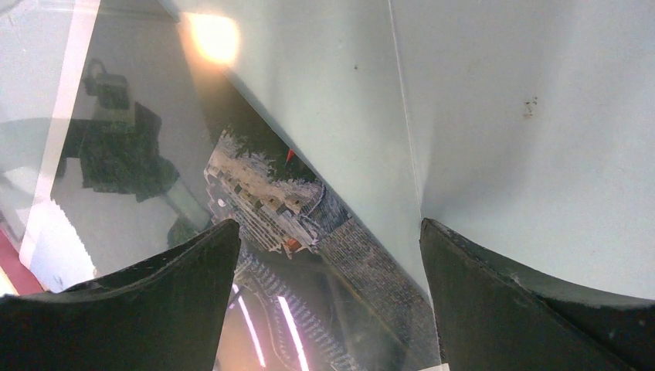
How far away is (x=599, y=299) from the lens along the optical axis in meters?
0.061

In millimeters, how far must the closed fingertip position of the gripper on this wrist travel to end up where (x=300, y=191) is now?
29

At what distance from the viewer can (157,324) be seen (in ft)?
0.256

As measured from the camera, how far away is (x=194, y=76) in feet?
0.559

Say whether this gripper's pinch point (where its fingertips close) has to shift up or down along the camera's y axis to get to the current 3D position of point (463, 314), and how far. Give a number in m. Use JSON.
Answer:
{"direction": "down", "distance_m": 0.021}

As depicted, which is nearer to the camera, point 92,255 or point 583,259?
point 583,259

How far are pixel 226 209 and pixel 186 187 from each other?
32mm

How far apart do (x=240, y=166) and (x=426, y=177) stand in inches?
3.87

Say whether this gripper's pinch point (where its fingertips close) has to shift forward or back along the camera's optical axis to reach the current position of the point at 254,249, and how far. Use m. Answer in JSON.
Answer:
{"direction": "forward", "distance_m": 0.052}

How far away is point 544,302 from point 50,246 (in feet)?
1.391

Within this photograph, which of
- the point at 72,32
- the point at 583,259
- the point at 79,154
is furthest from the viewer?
the point at 79,154

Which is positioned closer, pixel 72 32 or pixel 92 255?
pixel 72 32

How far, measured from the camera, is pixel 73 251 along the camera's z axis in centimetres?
31.4

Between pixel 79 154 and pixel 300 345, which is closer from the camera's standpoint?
pixel 300 345

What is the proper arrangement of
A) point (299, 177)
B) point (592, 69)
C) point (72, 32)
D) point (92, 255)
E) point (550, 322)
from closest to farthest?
1. point (550, 322)
2. point (592, 69)
3. point (299, 177)
4. point (72, 32)
5. point (92, 255)

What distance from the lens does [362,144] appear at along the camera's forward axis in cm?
14.6

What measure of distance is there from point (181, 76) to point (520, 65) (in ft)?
0.514

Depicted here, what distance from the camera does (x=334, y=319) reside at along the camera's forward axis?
19.5 centimetres

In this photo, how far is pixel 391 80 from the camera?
0.130 metres

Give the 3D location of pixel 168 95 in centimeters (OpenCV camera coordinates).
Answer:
(-8.9, -5.1, 18.3)

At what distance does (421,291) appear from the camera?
6.38 inches

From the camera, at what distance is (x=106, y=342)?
0.200 ft

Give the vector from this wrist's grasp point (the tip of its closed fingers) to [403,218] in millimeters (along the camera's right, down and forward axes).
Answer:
(34, -3, 2)

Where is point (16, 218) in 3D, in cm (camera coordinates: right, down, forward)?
(-33.0, 3.3, 34.6)

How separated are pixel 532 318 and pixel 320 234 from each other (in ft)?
0.388

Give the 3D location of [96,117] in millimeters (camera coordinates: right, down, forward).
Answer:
(-155, -46, 218)
